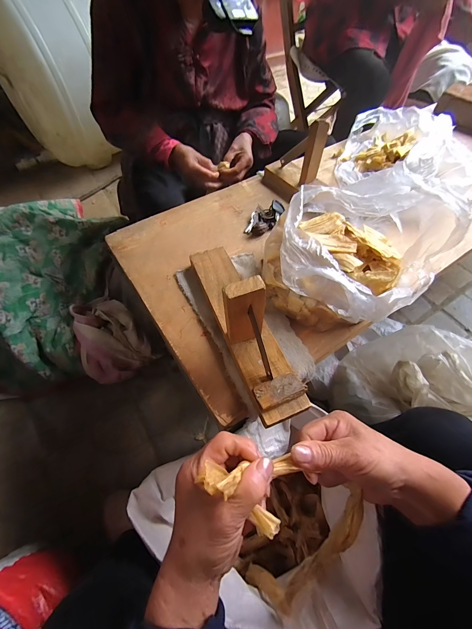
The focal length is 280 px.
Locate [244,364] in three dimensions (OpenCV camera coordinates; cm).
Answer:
(1.1, 6.2, 34.4)

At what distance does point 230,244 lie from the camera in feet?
1.604

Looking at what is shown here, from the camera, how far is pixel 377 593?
1.156ft

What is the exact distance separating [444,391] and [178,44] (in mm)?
932

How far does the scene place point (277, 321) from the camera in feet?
1.300

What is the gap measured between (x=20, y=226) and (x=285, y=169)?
779 mm

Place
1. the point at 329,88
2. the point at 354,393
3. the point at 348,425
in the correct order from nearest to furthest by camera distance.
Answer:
the point at 348,425
the point at 354,393
the point at 329,88

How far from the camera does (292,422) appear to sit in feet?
1.565

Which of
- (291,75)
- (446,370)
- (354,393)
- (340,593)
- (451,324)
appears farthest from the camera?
(291,75)

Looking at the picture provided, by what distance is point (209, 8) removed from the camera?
475mm

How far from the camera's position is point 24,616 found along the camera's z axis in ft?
1.204

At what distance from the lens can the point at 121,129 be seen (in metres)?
0.695

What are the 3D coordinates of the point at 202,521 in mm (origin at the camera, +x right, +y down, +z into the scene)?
(-26, 158, 210)

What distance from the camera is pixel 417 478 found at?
244 millimetres

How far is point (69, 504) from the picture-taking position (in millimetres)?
644

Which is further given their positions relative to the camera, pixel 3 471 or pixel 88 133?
pixel 88 133

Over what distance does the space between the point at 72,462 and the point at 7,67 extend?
137.6 centimetres

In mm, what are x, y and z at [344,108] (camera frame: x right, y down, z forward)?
(416, -786, 1057)

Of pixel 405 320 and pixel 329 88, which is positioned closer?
pixel 405 320

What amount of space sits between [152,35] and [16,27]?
707 millimetres

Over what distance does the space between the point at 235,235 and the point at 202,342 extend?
22.2 centimetres

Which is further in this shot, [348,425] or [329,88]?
[329,88]

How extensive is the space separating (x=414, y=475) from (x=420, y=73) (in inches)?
58.27
